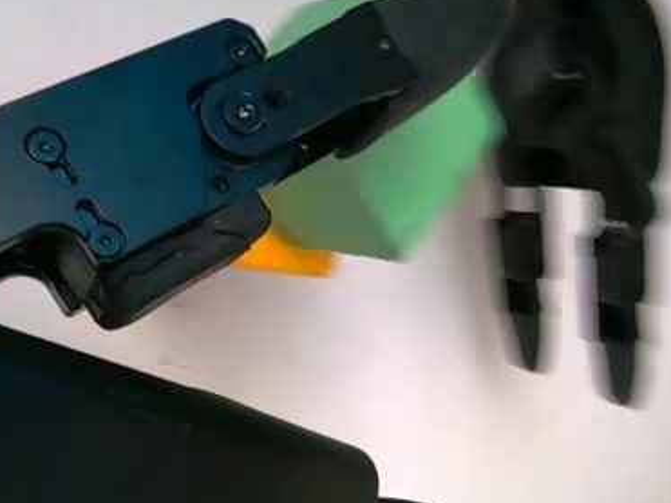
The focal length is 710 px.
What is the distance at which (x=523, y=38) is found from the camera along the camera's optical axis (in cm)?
32.2

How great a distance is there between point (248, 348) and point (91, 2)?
0.16m

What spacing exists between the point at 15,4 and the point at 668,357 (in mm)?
599

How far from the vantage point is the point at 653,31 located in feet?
1.01

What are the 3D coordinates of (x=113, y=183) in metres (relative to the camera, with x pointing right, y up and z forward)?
(-0.026, 0.008, 0.083)

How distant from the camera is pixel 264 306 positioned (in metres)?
0.33

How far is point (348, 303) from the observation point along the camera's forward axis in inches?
14.56

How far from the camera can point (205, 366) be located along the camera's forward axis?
1.038 feet

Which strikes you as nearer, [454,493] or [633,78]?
[633,78]

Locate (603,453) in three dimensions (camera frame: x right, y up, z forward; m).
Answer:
(0.225, -0.170, 0.596)

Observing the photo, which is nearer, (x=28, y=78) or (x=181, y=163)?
(x=181, y=163)

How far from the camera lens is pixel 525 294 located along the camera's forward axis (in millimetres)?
417

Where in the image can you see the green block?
(418, 169)

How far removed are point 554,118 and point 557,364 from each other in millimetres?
248

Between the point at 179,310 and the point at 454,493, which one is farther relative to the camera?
the point at 454,493

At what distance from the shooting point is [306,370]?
1.176 ft

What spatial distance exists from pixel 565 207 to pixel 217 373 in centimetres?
28.1

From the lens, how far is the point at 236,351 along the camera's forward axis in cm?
32.7
